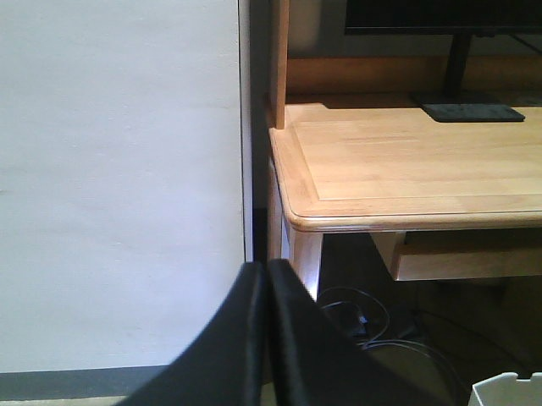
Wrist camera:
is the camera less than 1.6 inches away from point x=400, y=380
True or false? False
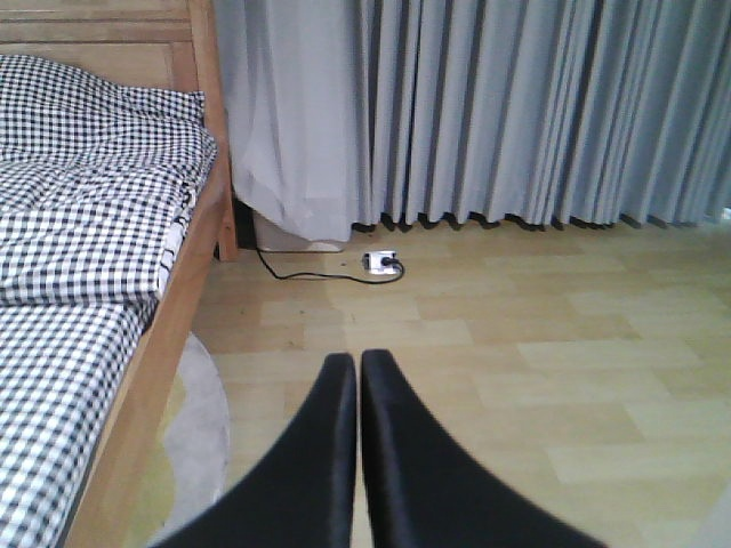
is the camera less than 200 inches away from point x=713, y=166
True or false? True
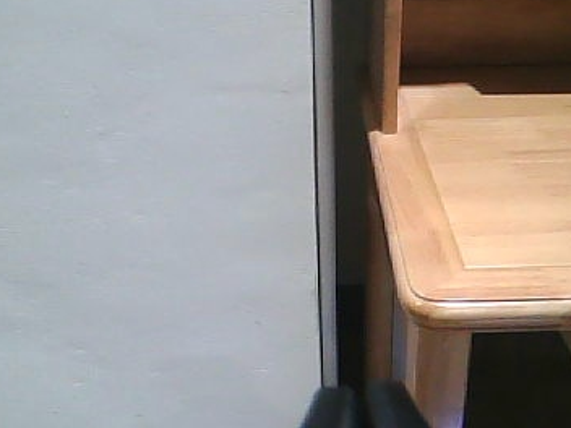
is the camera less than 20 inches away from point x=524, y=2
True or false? False
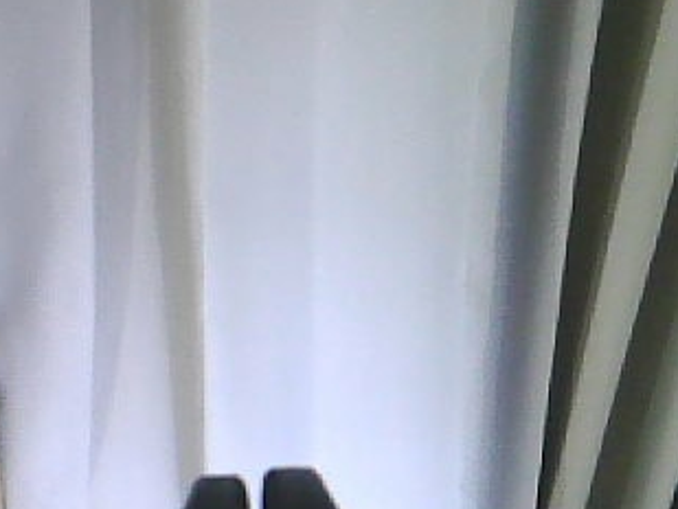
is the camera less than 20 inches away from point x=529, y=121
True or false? False
